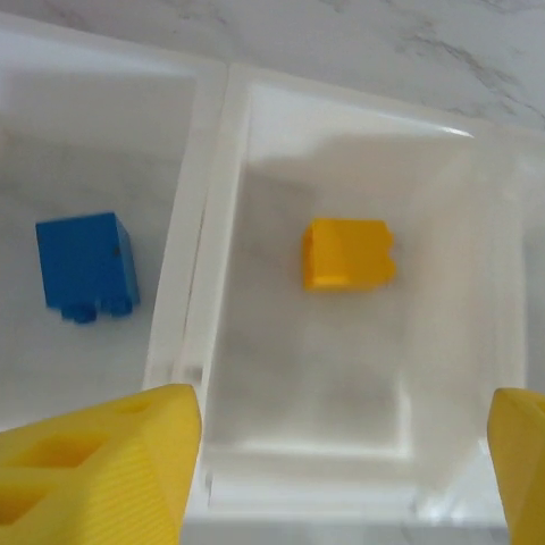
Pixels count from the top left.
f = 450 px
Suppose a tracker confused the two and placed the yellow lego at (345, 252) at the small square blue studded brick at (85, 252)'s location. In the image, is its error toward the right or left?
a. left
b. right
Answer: a.
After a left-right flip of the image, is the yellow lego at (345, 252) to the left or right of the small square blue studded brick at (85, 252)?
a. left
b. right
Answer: a.
